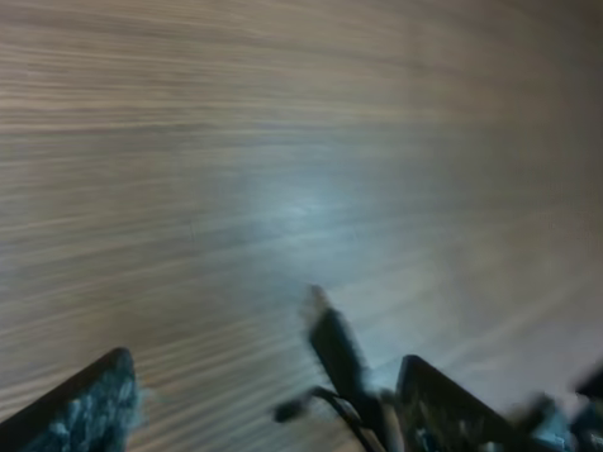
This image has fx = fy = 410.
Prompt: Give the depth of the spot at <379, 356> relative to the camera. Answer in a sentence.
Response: The camera sees the spot at <379, 356> at a depth of 34.4 cm.

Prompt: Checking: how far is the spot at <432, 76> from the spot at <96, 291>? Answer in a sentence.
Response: The distance separating the spot at <432, 76> and the spot at <96, 291> is roughly 35.4 cm.

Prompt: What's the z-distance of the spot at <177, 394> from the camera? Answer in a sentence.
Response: The spot at <177, 394> is at a depth of 23.4 cm.

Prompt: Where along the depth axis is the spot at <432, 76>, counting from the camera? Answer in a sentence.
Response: The spot at <432, 76> is at a depth of 40.5 cm.

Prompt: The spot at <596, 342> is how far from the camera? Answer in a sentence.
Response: The image puts the spot at <596, 342> at a depth of 65.1 cm.

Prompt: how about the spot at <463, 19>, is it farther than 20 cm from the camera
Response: Yes.

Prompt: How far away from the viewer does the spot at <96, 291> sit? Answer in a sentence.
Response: The spot at <96, 291> is at a depth of 20.8 cm.

